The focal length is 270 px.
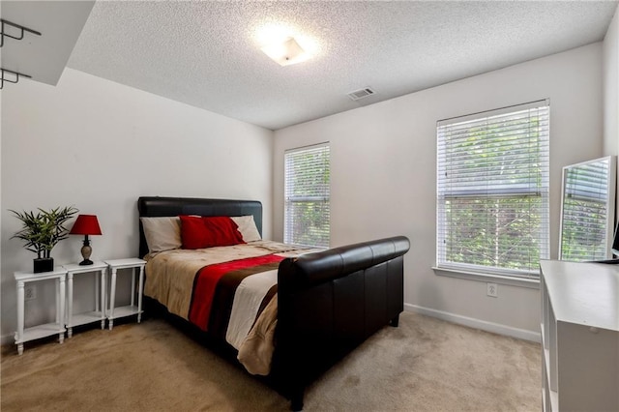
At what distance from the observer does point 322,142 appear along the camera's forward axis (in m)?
3.90

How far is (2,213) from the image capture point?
7.38 feet

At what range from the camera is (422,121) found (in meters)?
2.99

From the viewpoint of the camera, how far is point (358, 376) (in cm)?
182

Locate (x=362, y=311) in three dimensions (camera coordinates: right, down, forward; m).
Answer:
(0.39, 0.78, 2.02)

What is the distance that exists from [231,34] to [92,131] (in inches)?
71.0

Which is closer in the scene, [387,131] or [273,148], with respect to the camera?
[387,131]

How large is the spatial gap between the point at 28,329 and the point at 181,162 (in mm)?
2058

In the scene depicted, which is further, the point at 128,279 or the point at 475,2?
the point at 128,279

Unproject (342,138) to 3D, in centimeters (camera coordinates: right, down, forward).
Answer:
(45, -90, 368)

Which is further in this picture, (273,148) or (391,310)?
(273,148)

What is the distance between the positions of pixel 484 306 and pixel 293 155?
3108 millimetres

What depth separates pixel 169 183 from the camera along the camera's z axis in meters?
3.29

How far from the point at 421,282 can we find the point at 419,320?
398mm

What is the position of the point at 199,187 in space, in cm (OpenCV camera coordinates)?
(-144, -25, 359)

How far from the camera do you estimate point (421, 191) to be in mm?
2982

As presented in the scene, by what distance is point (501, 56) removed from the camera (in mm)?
2328

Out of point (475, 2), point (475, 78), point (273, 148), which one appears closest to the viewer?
point (475, 2)

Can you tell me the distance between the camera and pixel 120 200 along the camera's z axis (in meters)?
2.91

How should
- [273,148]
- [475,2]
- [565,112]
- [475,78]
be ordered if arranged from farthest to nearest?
[273,148]
[475,78]
[565,112]
[475,2]

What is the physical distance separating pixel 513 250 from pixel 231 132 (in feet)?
11.9

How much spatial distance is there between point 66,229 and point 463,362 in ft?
11.7

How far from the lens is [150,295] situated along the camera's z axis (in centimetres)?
266
